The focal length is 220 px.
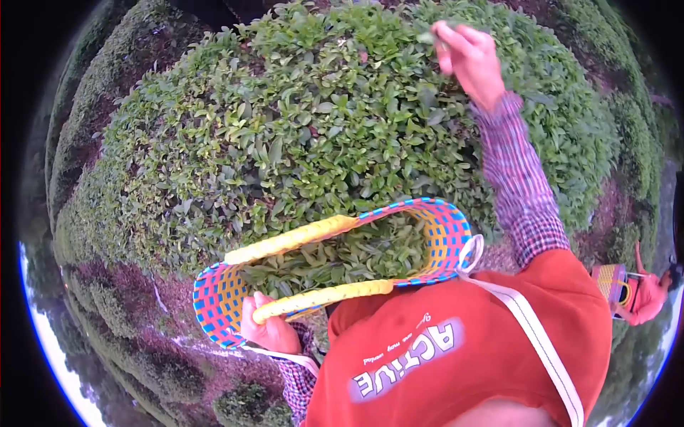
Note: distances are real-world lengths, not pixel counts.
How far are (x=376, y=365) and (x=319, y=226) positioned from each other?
16.2 centimetres

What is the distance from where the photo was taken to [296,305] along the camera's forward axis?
17.1 centimetres

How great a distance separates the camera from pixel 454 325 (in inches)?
7.78

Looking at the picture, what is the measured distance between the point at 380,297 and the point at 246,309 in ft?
0.80

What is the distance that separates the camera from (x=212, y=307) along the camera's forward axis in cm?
34.1

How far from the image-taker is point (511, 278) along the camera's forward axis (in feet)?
0.69

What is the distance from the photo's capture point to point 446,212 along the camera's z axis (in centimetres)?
36.1

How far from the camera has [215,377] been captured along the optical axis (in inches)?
70.91

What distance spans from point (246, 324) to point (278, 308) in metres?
0.09

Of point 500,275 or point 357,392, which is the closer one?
point 357,392

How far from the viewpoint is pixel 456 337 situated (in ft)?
0.61

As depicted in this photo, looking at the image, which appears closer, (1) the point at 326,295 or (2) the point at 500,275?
(1) the point at 326,295

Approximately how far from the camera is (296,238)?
189mm

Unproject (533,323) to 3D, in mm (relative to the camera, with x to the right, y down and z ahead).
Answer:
(129, 75, 108)

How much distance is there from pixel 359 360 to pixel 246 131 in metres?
0.44

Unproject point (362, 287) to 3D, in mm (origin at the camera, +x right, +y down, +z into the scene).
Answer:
(6, 60, 196)

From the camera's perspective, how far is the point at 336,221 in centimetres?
22.5

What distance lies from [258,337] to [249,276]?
0.24 metres

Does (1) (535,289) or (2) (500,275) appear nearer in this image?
(1) (535,289)

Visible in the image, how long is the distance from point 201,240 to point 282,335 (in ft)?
1.39

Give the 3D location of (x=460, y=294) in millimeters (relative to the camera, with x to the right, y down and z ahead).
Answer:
(135, 95, 252)
